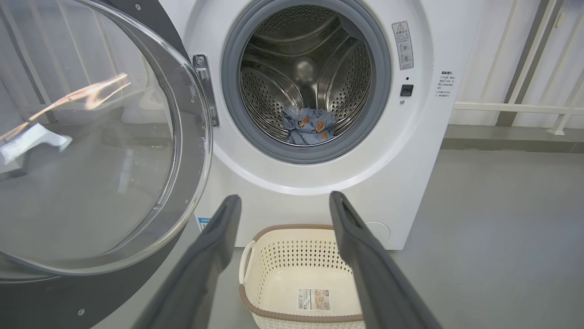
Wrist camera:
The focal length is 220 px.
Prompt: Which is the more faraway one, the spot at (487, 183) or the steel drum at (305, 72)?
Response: the spot at (487, 183)

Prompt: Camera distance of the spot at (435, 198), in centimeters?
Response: around 84.5 cm

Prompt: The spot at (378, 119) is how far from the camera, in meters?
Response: around 0.448 m

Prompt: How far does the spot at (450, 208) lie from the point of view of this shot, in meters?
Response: around 0.786 m

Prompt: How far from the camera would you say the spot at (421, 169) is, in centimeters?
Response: around 47.6 cm

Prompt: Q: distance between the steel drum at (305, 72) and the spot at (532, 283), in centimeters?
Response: around 84.2 cm

